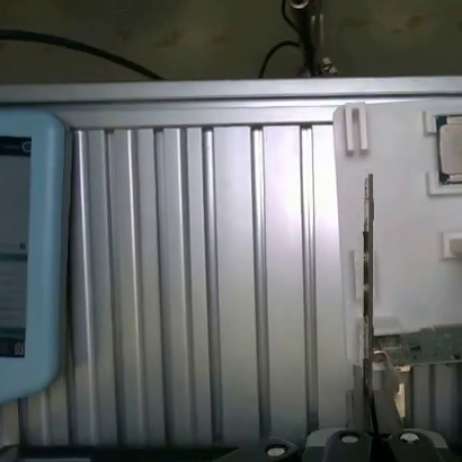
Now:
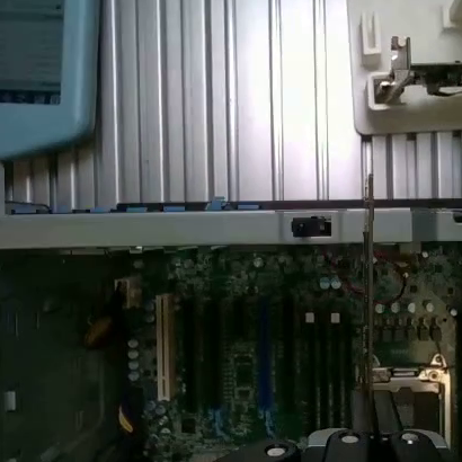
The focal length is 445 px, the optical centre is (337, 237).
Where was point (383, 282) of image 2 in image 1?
out of view
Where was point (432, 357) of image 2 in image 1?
out of view
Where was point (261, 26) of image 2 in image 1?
[245, 250]
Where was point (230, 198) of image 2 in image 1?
[213, 436]
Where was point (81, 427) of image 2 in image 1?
out of view
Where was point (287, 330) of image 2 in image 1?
out of view
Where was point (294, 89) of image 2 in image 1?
[281, 319]
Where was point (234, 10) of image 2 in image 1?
[215, 233]
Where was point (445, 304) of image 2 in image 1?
out of view
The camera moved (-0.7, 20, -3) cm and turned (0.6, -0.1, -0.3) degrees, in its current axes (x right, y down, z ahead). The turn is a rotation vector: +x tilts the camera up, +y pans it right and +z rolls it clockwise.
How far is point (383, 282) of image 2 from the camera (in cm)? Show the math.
Same point in image 1: out of view, so can't triangulate
Depth ≈ 37.4 cm
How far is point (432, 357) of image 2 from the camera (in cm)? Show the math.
Same point in image 1: out of view, so can't triangulate
Depth ≈ 37.4 cm
